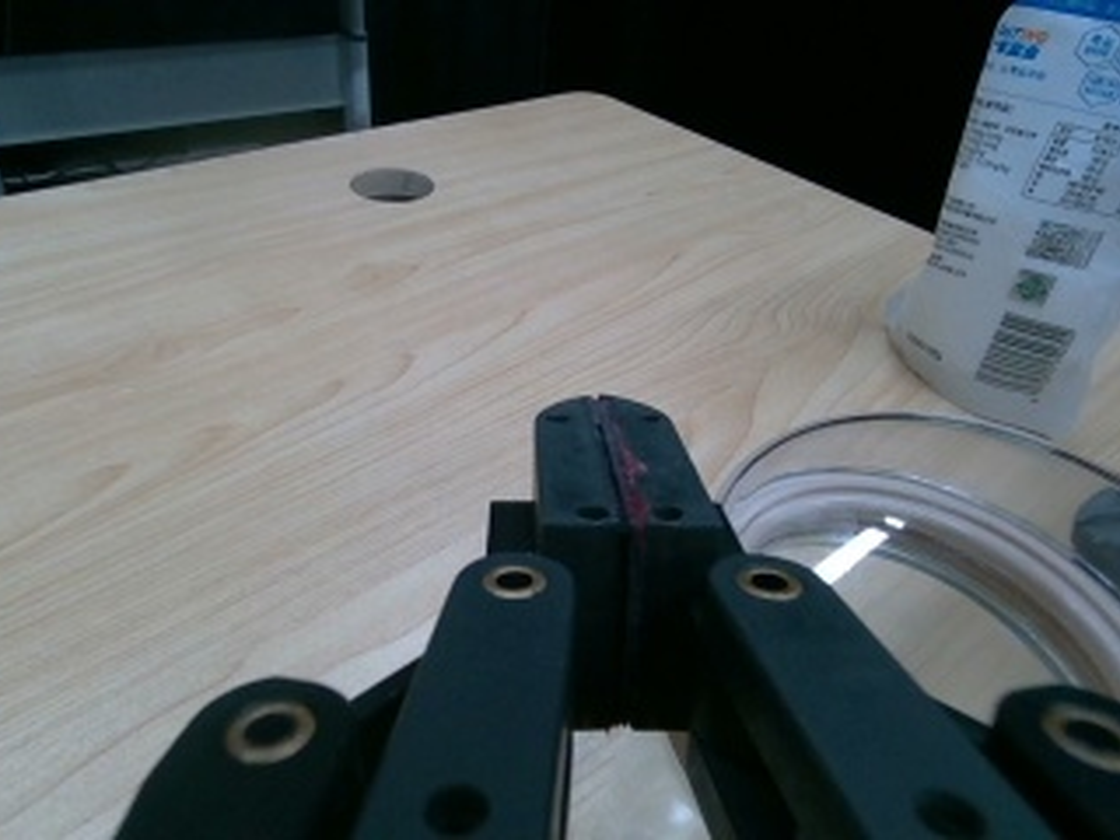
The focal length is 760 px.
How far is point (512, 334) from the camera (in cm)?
34.0
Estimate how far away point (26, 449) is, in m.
0.259
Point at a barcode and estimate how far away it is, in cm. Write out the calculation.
Pixel: (1023, 355)
Edges: (1007, 390), (1039, 324)
Size in the image = √((1039 − 1007)² + (390 − 324)²) = 73 px
Real size ≈ 2.9 cm
Depth = focal length × real size / size in the image = 760 × 2.9 / 73 = 30.2 cm
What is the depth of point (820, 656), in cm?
6.2
